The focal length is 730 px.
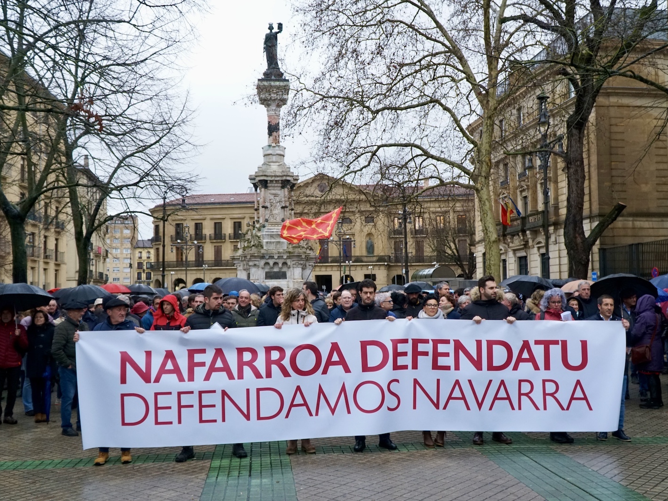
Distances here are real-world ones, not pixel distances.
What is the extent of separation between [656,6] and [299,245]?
1226 inches

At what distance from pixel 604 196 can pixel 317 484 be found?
36.9 m

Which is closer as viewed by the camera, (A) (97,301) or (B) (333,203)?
(A) (97,301)

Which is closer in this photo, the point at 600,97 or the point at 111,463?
the point at 111,463

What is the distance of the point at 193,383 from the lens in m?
8.17

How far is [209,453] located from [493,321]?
3.68m

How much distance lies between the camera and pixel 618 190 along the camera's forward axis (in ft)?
131

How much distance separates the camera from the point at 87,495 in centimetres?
669

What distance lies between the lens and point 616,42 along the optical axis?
19314mm

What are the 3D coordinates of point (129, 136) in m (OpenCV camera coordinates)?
(-4.24, -2.36, 15.00)

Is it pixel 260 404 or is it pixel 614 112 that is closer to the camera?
pixel 260 404

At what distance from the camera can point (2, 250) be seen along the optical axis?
4315 cm

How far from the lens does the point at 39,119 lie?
16746mm

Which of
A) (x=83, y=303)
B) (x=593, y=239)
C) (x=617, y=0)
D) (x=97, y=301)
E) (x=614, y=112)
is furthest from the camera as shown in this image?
(x=614, y=112)

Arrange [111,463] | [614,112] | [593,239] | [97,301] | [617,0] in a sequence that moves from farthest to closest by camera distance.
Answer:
[614,112], [593,239], [617,0], [97,301], [111,463]

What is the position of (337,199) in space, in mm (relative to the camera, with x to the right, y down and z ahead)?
(110, -1727, 24582)

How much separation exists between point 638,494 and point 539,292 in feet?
16.5

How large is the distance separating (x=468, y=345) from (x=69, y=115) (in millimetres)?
7985

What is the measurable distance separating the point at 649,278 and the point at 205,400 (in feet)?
85.4

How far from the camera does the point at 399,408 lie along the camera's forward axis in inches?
330

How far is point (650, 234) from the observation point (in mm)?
40572

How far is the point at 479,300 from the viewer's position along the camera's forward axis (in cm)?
896

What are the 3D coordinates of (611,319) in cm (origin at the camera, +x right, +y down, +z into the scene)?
(402, 99, 1059)
